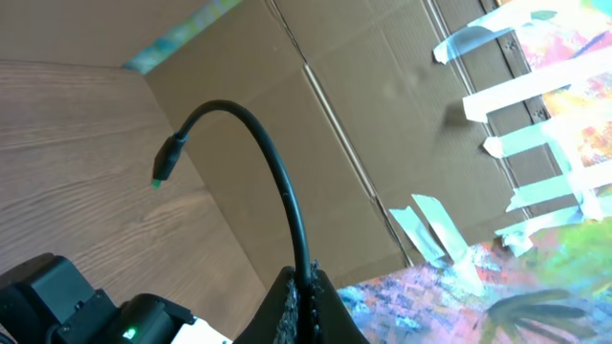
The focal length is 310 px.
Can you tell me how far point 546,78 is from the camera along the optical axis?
650mm

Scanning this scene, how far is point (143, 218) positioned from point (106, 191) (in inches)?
3.81

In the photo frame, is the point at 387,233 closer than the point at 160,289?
No

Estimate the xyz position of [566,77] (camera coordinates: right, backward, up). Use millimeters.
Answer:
(542, -642, 198)

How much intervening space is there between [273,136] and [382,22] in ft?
1.253

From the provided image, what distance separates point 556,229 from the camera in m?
0.730

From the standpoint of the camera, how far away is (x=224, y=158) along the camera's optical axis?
0.888 metres

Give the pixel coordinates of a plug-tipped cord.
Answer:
(277, 182)

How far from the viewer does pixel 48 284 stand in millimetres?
268

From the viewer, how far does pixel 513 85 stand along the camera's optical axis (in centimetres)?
66.8

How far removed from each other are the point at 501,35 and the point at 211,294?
88.8cm

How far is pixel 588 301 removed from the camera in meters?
0.754

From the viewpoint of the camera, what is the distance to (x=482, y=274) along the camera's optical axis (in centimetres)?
80.6

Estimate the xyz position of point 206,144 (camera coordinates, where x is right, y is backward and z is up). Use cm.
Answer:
(-28.9, -89.1, 8.0)

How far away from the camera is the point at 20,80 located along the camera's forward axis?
577 mm

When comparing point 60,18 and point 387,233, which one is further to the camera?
point 387,233

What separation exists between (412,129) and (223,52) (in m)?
0.523

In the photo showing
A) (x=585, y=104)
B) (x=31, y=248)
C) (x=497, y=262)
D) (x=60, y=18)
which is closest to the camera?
(x=31, y=248)
